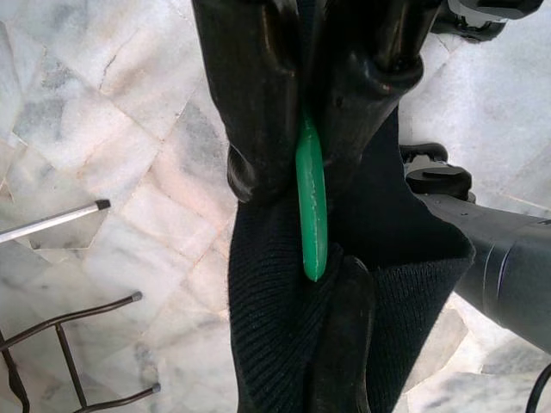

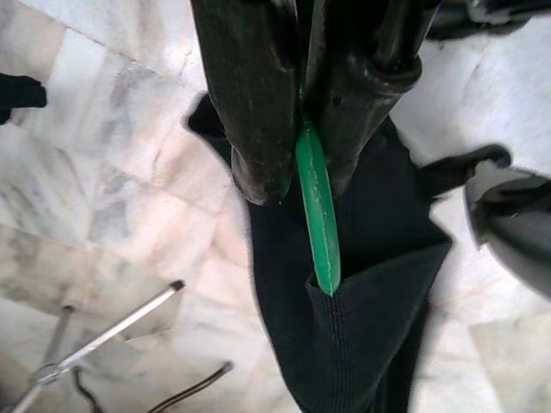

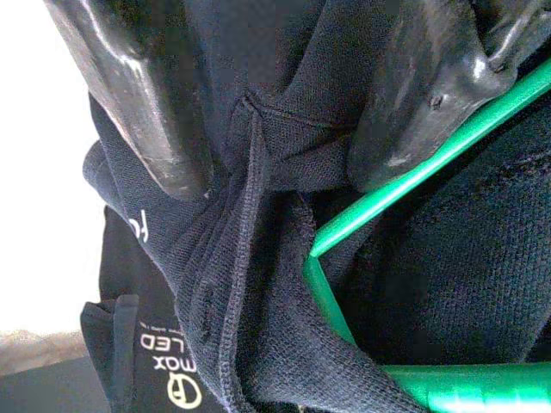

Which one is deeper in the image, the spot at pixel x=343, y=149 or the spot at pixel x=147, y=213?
spot at pixel x=147, y=213
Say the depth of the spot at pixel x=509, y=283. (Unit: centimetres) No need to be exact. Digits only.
8
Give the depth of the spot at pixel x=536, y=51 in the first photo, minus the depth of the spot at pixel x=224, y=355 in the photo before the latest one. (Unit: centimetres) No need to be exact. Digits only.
-39
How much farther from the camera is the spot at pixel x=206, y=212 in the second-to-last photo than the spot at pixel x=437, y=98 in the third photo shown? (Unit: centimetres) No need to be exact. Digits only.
79
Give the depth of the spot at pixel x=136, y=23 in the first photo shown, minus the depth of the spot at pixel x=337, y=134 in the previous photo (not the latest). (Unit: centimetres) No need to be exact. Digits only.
65
